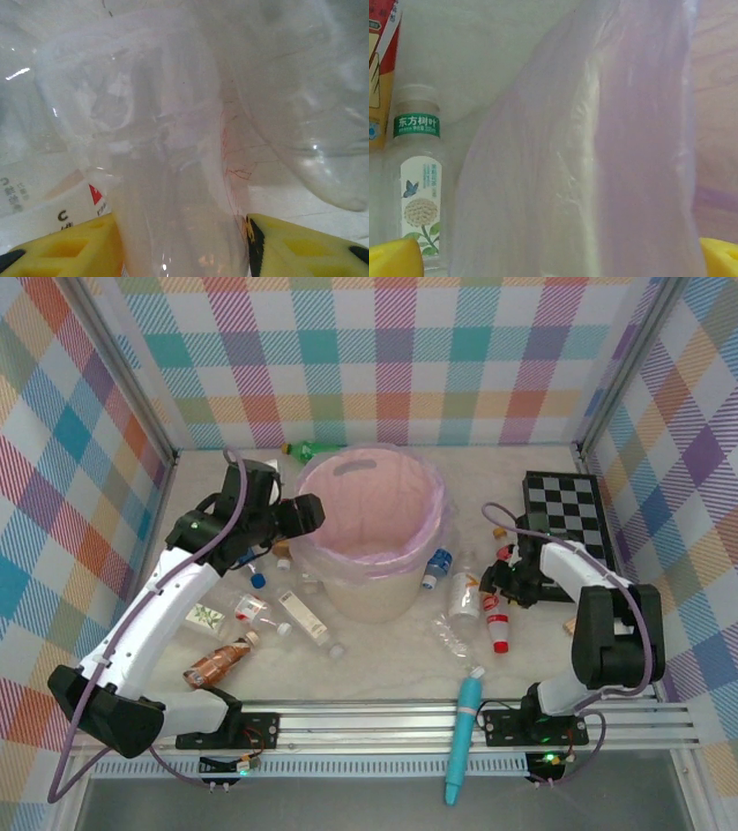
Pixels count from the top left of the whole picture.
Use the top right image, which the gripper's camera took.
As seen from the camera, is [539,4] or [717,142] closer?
[717,142]

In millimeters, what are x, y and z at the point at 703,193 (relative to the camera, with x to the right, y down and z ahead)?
(136, 50, 326)

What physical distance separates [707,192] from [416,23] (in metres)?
0.33

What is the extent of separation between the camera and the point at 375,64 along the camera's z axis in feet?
0.93

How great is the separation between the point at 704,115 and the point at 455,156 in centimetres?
23.3

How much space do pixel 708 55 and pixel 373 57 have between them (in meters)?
0.26

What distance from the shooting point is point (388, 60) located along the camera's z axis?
0.30 m

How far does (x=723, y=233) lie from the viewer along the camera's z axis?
0.31 meters

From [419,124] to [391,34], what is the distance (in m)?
0.08

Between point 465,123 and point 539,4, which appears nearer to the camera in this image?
point 465,123

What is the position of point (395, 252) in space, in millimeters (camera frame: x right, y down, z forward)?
(-36, 26, 81)

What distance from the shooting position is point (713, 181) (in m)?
0.31

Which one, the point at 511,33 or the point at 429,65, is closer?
the point at 429,65

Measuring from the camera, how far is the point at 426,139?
308 mm

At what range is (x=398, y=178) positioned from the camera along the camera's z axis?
28.7cm

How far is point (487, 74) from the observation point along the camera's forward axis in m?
0.39

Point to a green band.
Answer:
[416, 125]

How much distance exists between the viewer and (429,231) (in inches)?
11.06

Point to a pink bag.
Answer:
(647,131)
